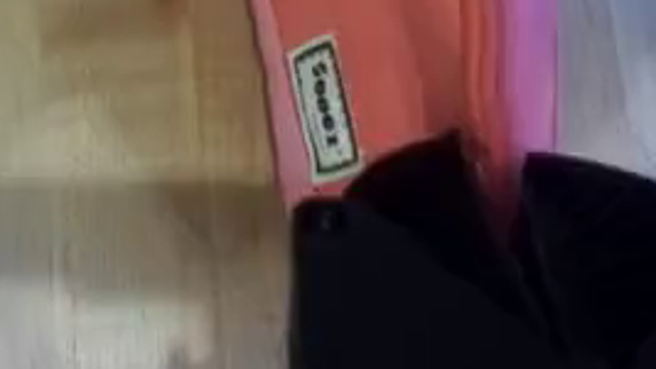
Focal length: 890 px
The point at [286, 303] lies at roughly 26.8 cm from the camera.
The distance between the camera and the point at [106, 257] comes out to 26.2 cm.
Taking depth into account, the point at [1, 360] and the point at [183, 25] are 11.2 cm apart.
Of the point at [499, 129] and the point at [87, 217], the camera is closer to the point at [499, 129].
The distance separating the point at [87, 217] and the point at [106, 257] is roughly 1.3 cm.
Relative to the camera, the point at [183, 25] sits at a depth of 27.4 cm.
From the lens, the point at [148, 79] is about 27.0 cm away.
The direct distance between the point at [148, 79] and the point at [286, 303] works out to 7.9 cm.
